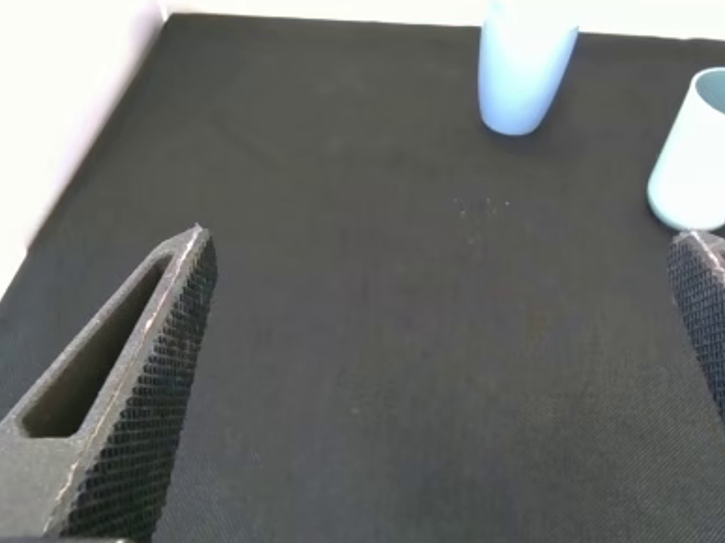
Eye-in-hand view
Q: How far does the light blue cup at (525,73) lie from the point of view of this shot (centimetres)? Leave out the unit.
A: 47.4
Q: How big is the depth gap between the teal-green cup at (720,146) and the spot at (699,485) (centimetres)? Leave out the unit.
A: 7.7
Q: Work out how far the spot at (488,347) is from the camera's viewpoint. I need it in centimetres. Leave out the unit.
A: 36.7
